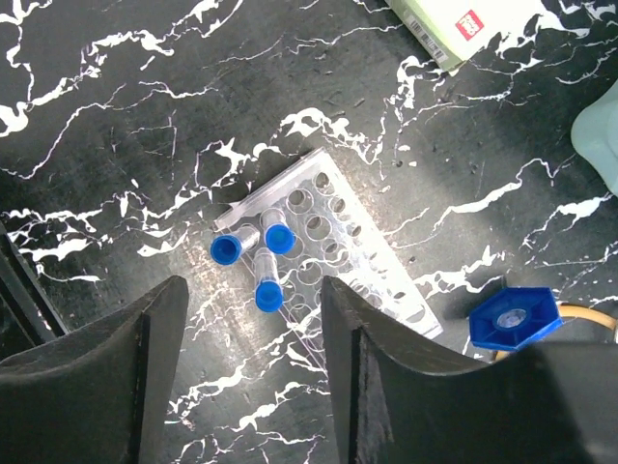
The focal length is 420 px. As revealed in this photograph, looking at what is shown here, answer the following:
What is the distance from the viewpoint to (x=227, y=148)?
0.263m

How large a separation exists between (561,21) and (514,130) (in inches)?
2.75

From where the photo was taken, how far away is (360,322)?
3.84 inches

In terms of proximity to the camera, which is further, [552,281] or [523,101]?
[552,281]

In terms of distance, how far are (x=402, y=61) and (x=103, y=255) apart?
8.98 inches

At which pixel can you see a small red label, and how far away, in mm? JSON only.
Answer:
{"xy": [470, 23], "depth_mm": 233}

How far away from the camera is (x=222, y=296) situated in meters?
0.277

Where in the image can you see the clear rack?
[347,251]

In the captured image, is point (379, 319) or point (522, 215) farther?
point (522, 215)

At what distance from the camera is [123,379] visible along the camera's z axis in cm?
8.3

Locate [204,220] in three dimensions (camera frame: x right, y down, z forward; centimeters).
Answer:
(-6.9, -0.7, 26.9)

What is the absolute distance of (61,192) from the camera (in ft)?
0.839

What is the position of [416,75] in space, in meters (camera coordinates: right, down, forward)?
(0.067, -0.098, 0.269)

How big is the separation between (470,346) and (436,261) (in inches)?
2.64

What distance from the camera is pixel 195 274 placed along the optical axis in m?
0.273

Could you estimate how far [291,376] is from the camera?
0.291m

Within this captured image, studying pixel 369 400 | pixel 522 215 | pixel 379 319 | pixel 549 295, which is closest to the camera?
pixel 369 400

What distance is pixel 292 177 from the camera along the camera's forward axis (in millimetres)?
265

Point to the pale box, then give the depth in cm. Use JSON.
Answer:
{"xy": [428, 21], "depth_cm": 23.4}

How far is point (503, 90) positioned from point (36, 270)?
32.5cm
